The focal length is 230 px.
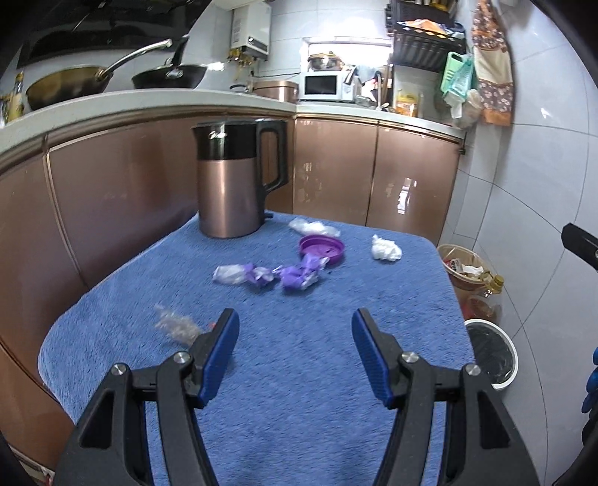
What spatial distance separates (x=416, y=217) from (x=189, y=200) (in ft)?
3.668

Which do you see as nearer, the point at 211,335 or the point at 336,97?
the point at 211,335

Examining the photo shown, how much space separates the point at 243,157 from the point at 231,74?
1.406m

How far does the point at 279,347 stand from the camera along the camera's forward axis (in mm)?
246

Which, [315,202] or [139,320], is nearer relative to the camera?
[139,320]

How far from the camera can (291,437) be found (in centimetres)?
15.5

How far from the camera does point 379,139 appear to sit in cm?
102.1

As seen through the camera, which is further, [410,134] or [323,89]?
[323,89]

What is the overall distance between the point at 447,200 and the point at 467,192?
0.206 m

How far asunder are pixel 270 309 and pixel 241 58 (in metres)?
1.743

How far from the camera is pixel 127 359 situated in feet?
0.651

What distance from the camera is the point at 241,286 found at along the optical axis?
338 millimetres

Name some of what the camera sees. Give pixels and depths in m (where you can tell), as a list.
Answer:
- purple lid (321, 248): 0.435 m
- white tissue wad (384, 248): 0.399 m
- crumpled clear wrapper (175, 323)
- clear plastic scrap (312, 226)
- blue towel-covered table (299, 374): 0.216 m
- copper kettle (234, 180): 0.422 m

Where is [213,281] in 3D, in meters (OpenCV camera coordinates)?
(-0.129, 0.048, 0.343)

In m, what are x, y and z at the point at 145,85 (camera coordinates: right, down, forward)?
(-0.558, -0.616, 0.545)

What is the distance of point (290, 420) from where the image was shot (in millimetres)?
170

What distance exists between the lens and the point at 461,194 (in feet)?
2.899

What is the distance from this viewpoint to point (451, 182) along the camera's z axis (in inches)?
38.10
